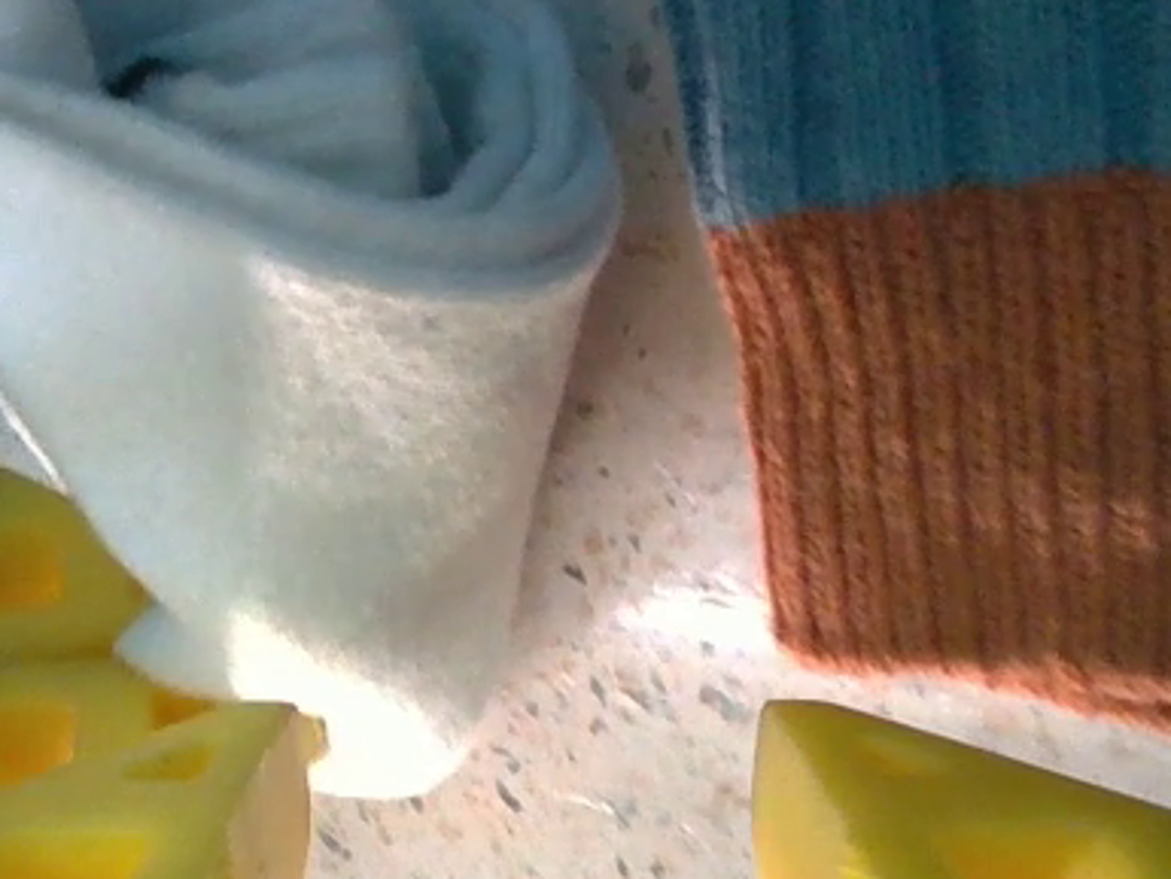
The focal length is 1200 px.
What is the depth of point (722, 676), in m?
0.128
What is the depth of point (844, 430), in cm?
9.8
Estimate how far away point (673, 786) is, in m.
0.135
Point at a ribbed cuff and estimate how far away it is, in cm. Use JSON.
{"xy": [1111, 439], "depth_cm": 8.7}
